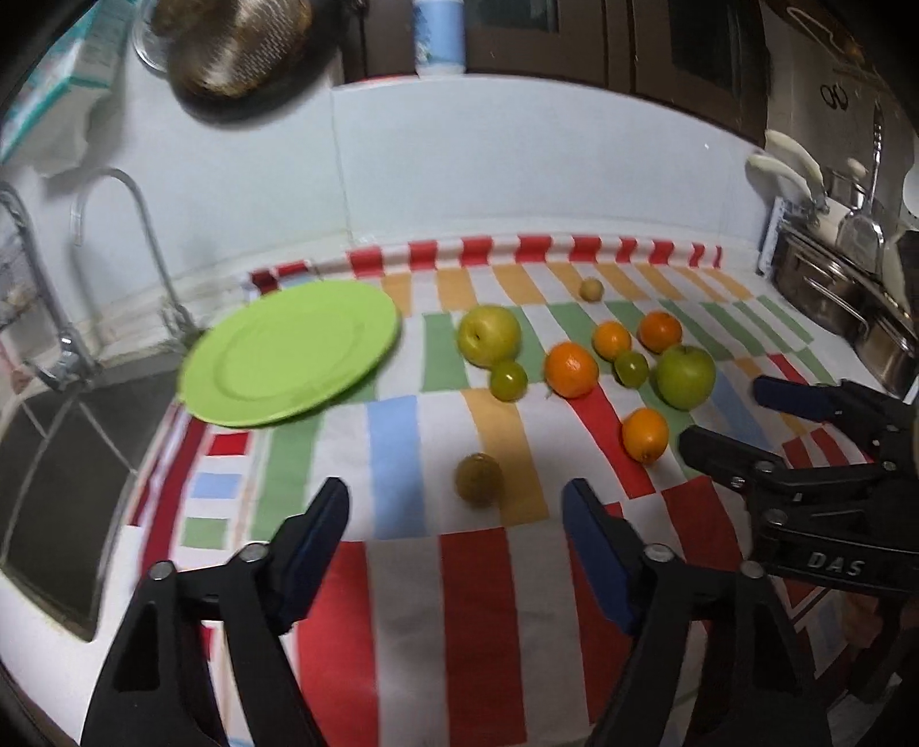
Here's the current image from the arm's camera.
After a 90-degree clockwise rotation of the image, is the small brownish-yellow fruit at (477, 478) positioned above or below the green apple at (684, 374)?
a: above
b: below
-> a
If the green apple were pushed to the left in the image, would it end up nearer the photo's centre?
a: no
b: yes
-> b
